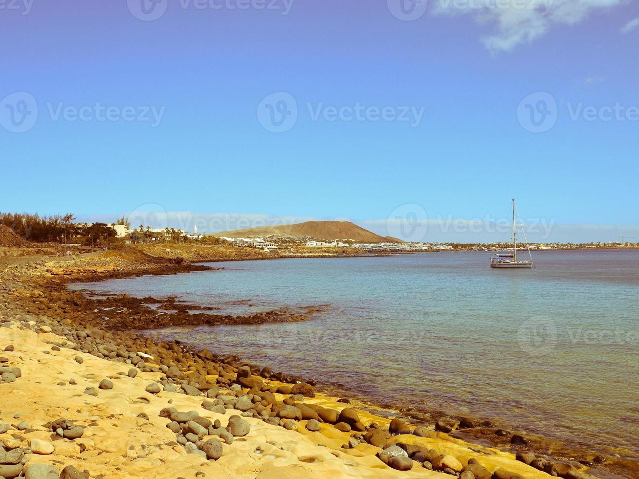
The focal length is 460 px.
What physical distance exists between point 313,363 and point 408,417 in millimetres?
5844

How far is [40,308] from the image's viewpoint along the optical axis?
79.2 ft

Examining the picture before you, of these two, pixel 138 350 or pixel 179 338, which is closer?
pixel 138 350

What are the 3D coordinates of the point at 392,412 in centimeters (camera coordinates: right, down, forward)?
(175, 417, 1102)

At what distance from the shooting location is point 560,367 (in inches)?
603

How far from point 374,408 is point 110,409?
20.6ft

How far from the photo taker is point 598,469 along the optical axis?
8202 mm

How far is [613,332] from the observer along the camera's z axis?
2184 centimetres

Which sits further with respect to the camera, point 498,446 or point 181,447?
point 498,446

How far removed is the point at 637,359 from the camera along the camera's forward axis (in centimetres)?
1639

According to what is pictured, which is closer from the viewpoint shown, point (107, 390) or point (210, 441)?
point (210, 441)

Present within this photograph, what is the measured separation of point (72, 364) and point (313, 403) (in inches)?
223

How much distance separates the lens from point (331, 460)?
6.85m

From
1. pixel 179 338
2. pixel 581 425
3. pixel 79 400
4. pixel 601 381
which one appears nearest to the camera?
pixel 79 400

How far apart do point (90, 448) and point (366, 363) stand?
1091 cm

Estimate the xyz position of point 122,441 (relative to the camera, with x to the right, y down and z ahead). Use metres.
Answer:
(-2.75, 2.82, 6.32)

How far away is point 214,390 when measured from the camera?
999 centimetres

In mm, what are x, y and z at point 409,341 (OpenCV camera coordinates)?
(3802, 4328, 19385)

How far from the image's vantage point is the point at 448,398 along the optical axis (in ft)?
39.5

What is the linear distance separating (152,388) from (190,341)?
11126 mm

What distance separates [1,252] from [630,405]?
76.2 metres

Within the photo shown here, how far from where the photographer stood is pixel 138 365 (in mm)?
12305

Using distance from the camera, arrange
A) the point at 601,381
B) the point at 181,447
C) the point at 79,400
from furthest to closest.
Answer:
the point at 601,381, the point at 79,400, the point at 181,447
